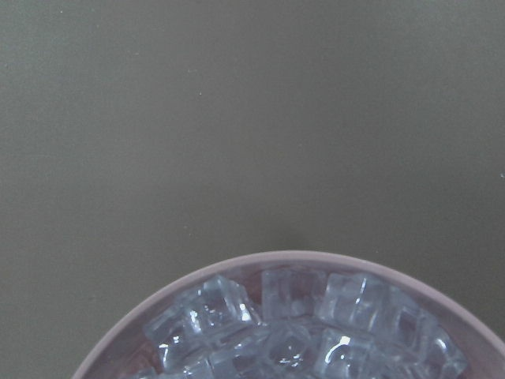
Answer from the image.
The ice at (292,291) has a depth from the camera of 6.7 inches.
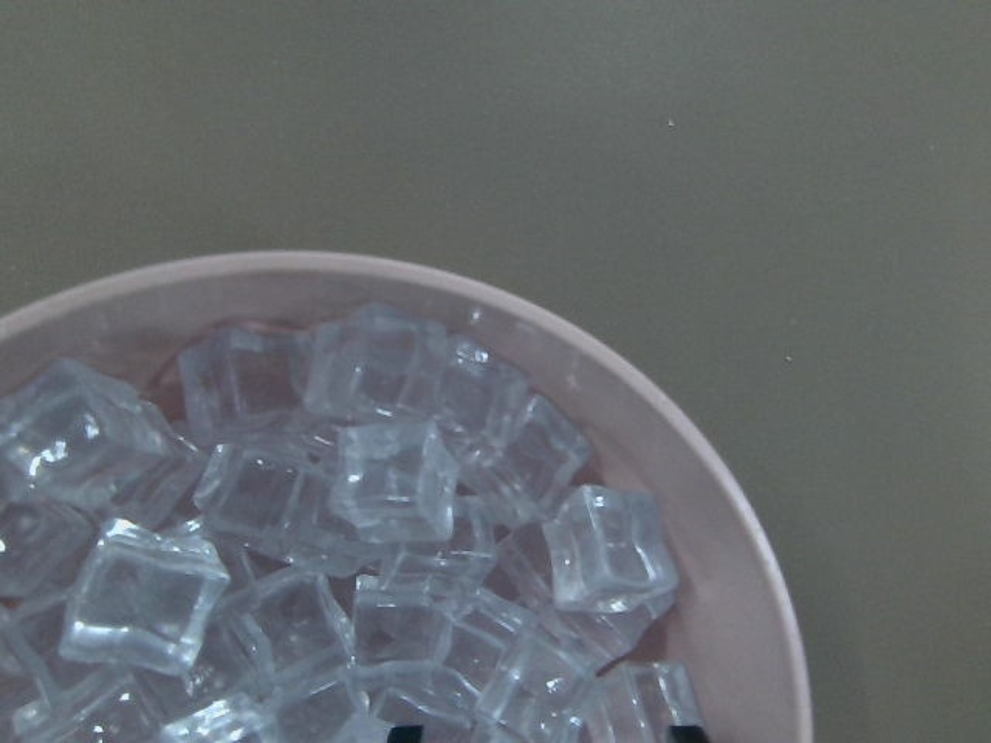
The ice at (146,592) has a depth from the camera of 5.7 inches.
